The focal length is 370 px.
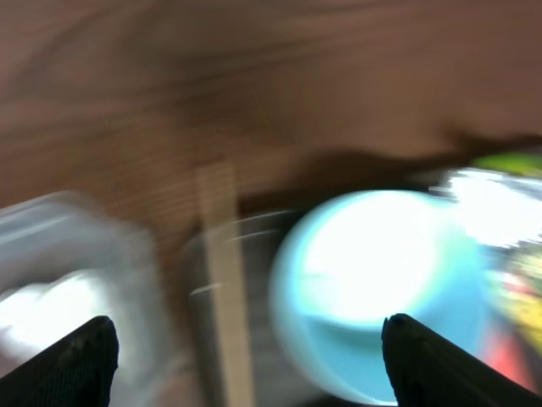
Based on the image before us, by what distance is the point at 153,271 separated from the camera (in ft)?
0.842

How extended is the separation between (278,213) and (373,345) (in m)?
0.107

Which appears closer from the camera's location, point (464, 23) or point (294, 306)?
point (294, 306)

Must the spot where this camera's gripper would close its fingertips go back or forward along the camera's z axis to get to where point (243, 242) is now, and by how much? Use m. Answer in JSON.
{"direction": "forward", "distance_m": 0.164}

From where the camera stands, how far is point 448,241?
0.806 feet

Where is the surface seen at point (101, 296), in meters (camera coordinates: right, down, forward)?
(-0.122, 0.067, 0.256)

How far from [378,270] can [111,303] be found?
0.189 metres

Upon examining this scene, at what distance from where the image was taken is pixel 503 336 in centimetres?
25.3

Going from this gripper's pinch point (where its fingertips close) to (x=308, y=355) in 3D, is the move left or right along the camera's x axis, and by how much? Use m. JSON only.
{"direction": "right", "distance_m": 0.027}

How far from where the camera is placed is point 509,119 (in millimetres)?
267

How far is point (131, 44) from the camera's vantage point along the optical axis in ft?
0.899

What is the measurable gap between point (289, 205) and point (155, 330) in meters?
0.129

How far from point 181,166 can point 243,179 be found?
0.047 metres

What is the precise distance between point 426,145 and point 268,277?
14.6 cm

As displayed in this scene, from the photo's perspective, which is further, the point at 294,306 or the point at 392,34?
the point at 392,34

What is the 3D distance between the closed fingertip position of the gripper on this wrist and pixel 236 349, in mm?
172

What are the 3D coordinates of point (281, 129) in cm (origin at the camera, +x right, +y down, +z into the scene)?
(0.7, -5.4, 26.8)

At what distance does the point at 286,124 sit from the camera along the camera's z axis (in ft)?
0.880

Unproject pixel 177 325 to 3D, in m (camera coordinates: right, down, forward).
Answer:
(-0.066, 0.085, 0.254)

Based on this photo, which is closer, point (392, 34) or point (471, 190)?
point (471, 190)

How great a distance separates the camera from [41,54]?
0.274m

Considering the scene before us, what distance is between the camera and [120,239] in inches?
10.24

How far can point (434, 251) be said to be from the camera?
24.5 cm

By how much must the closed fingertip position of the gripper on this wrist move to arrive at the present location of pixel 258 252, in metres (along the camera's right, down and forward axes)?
(-0.003, 0.001, 0.164)

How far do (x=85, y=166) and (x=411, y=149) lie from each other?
0.239m
